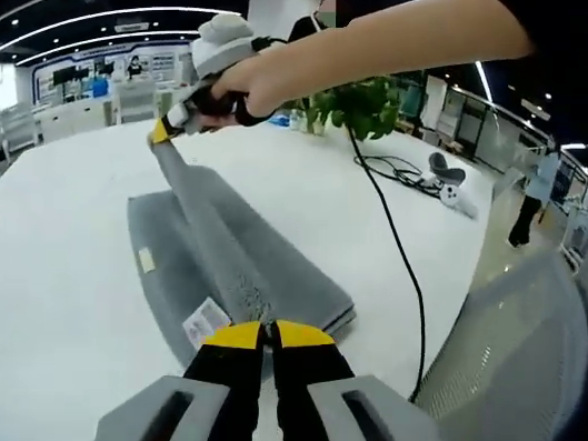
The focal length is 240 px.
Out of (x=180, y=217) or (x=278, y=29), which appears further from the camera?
(x=278, y=29)

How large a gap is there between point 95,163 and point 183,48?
6532mm

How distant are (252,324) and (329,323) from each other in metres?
0.131

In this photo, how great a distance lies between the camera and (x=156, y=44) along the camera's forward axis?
13.333 feet

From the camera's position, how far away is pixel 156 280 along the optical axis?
22.8cm

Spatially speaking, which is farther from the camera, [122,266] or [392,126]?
[392,126]

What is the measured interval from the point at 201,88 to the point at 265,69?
0.256ft

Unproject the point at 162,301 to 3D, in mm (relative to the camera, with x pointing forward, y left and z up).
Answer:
(209, 136, -86)

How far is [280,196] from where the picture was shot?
43.6 centimetres

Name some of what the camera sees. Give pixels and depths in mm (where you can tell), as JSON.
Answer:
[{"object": "grey towel", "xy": [226, 250], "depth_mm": 140}, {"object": "white table", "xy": [30, 278]}, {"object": "black cable", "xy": [397, 240]}, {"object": "white controller", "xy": [452, 191], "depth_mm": 561}, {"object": "grey mesh chair", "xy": [519, 354]}, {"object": "potted plant", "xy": [358, 109], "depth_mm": 671}]

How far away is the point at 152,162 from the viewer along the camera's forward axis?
473mm

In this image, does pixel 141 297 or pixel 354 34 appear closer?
pixel 354 34

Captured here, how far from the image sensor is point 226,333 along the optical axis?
9.1 cm

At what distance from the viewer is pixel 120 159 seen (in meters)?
0.469

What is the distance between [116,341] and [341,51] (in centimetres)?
32.3

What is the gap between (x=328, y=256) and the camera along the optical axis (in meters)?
0.324

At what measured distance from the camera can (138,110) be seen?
6.367 ft

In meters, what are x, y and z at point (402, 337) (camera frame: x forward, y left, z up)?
(0.226, -0.126, -0.133)
